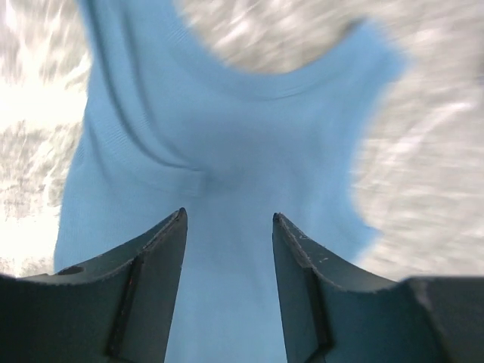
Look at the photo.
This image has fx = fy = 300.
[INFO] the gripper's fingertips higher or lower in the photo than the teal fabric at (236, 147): Lower.
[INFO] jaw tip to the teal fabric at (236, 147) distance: 0.110 m.
